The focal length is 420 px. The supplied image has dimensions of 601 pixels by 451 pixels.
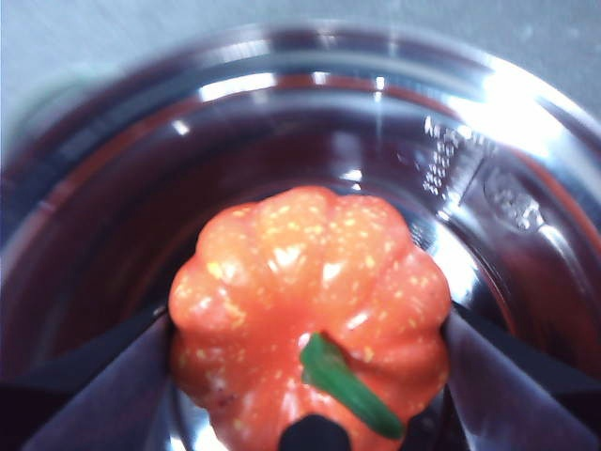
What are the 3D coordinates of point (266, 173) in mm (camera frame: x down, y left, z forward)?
(-24, 20, 198)

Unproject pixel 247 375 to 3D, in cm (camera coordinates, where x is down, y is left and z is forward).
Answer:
(3.0, 1.2, 8.3)

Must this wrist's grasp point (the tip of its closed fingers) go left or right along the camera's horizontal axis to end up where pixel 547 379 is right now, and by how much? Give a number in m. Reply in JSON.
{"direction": "right", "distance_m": 0.042}

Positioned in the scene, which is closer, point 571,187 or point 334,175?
point 571,187

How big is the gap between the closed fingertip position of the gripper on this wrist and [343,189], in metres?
0.081

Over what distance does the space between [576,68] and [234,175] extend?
0.259m

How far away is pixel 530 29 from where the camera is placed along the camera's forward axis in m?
0.316

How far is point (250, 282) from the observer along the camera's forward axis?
0.098 metres

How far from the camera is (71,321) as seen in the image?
0.570ft

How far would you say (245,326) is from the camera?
97mm

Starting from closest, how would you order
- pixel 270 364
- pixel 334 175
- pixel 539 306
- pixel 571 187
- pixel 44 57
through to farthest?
pixel 270 364 < pixel 571 187 < pixel 539 306 < pixel 334 175 < pixel 44 57

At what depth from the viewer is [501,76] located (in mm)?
146

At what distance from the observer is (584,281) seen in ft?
0.466

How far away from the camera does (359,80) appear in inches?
6.52

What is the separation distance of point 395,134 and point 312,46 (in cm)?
4.8

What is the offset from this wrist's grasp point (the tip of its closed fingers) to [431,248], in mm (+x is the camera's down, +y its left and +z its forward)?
(-15, -56, 59)

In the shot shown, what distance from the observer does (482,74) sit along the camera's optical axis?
5.83 inches

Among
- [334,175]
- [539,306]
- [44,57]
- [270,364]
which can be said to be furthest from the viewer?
[44,57]

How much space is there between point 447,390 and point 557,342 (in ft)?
0.144

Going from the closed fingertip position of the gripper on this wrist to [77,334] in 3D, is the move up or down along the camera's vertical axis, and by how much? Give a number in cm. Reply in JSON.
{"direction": "down", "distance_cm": 2.0}

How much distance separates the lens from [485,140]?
0.157 meters

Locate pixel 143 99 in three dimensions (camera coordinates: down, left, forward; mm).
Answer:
(-50, 66, 170)

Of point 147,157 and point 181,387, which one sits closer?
point 181,387

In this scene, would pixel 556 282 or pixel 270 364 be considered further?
pixel 556 282

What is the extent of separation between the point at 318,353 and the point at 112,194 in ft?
0.418

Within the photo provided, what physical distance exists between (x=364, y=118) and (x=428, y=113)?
2.5 cm

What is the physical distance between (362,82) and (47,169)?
0.125m
